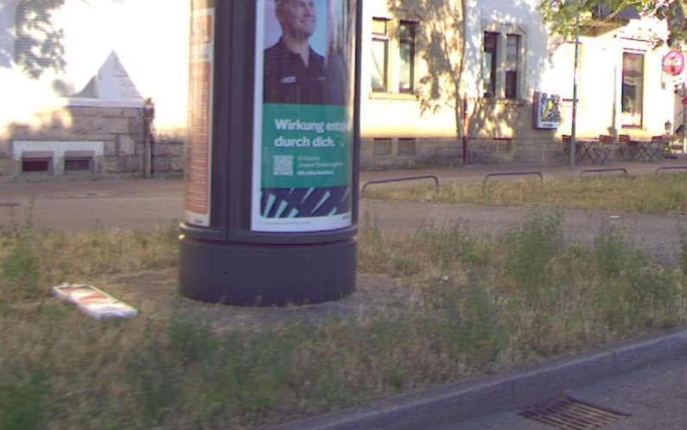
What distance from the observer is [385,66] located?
21515 mm

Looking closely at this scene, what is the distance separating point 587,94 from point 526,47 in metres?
3.16

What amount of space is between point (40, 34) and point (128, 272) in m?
10.0

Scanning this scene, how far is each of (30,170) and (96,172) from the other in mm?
3314

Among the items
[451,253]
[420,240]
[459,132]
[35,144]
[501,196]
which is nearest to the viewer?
[451,253]

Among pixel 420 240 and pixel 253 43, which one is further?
pixel 420 240

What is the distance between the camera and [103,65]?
17.0m

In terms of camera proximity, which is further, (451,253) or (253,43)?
(451,253)

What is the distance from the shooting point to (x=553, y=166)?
902 inches

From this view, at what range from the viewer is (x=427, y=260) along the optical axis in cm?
840

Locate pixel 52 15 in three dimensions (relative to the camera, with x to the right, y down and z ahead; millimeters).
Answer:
(-5591, -3703, 16476)

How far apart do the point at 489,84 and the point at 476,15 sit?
6.97 ft

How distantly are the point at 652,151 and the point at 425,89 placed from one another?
10.7 meters

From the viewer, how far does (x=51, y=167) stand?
16.6 meters

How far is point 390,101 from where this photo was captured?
21363mm

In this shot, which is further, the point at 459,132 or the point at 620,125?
the point at 620,125

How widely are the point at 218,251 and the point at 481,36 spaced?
17919 millimetres

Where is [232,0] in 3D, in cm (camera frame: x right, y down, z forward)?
(-86, -160, 660)

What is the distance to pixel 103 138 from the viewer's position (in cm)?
1707

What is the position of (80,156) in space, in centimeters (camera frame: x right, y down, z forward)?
(-513, -111, 1695)

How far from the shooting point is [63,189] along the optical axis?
50.2 feet

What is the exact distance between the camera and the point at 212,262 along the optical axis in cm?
693

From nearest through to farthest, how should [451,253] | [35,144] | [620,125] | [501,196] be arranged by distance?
[451,253] → [501,196] → [35,144] → [620,125]
